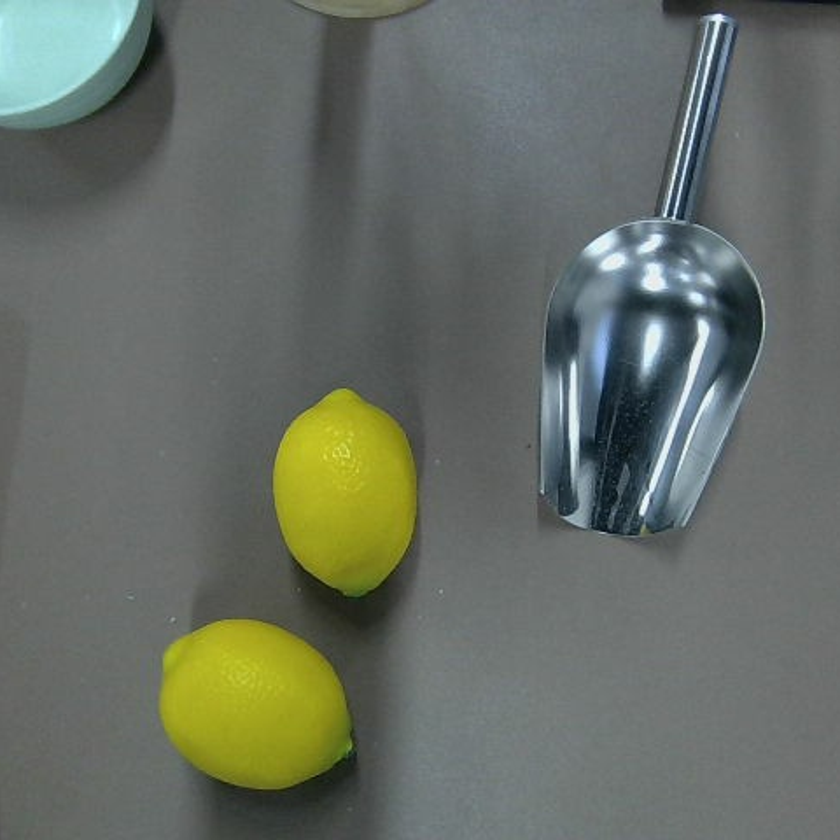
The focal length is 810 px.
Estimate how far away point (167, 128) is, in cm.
42.8
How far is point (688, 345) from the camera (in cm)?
36.8
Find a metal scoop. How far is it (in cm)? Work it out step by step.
Position in the image: (650, 403)
Endpoints: (586, 247), (763, 311)
Size in the image = √((763 − 586)² + (311 − 247)²) = 188 px
True size ≈ 8.4 cm
Distance = focal length × true size / size in the image = 810 × 8.4 / 188 = 36.2 cm
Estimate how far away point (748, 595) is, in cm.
38.9
